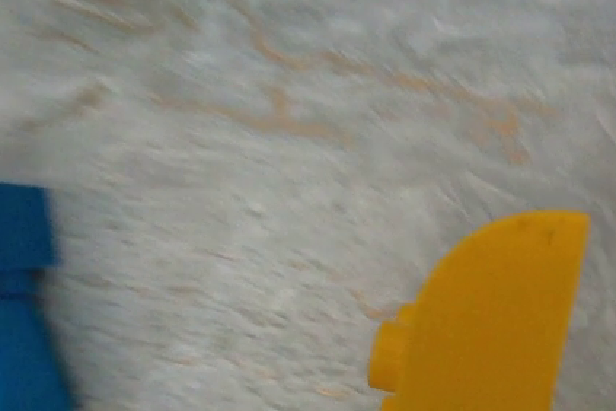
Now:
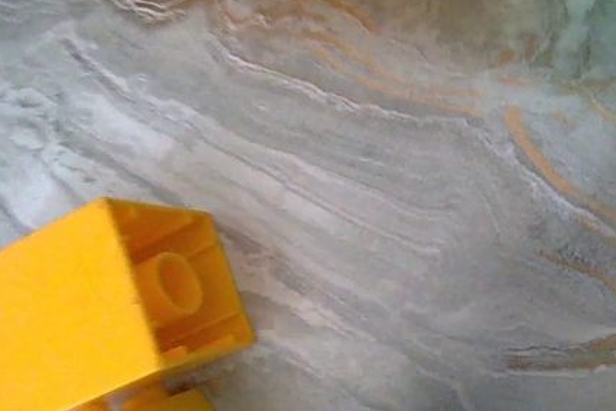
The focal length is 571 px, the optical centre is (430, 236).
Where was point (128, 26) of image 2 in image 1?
out of view
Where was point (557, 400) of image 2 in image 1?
[64, 146]
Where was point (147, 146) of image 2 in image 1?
out of view
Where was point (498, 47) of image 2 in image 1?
out of view
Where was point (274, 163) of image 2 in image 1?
out of view
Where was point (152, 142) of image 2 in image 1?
out of view
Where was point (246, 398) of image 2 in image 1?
out of view
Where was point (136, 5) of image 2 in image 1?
out of view
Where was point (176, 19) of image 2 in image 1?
out of view
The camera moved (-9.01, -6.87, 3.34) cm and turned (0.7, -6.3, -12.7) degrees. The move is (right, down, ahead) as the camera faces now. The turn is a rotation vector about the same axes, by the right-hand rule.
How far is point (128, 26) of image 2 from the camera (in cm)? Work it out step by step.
Same point in image 1: out of view, so can't triangulate
Estimated depth ≈ 13.5 cm
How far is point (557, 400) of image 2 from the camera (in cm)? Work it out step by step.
Same point in image 1: (64, 146)
Lens distortion: small
With the camera's turn undone = (64, 146) rotated by (-0.7, 6.3, 12.7) degrees = (173, 91)
Disparity in x = 173 - 557 = -384 px
Pixels from centre = 173 - 430 = -257 px
Depth = (focal length * move right - pixels from centre * move ahead) / disparity = (571 * (-9.01) - (-257) * 3.34) / (-384) = (-5144.71 - (-858.38)) / (-384) = -4286.33 / (-384) = 11.2 cm
